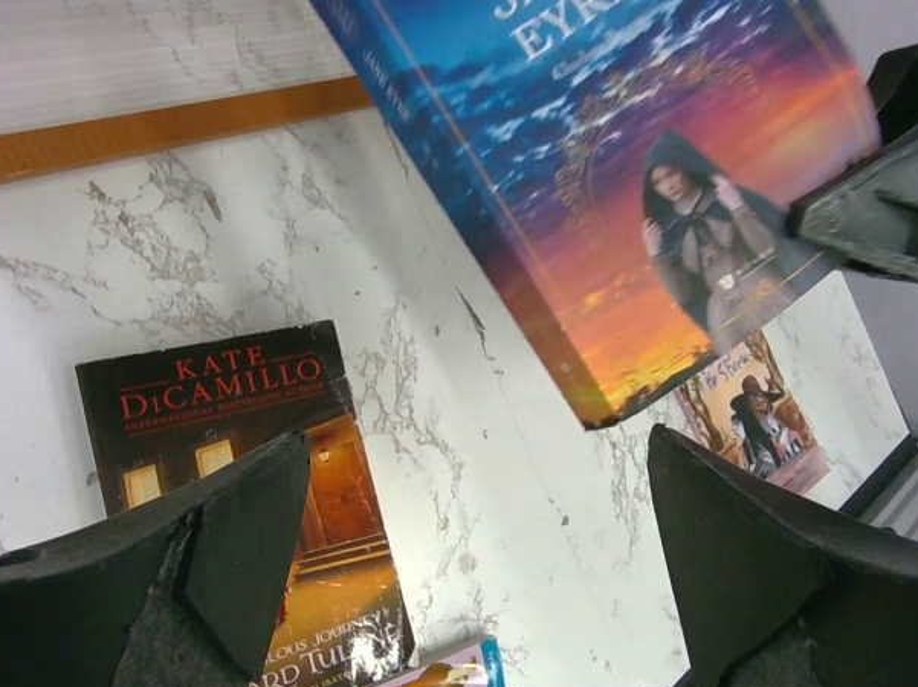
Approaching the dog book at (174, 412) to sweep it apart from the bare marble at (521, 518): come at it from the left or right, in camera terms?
right
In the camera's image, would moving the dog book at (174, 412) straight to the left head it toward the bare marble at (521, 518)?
no
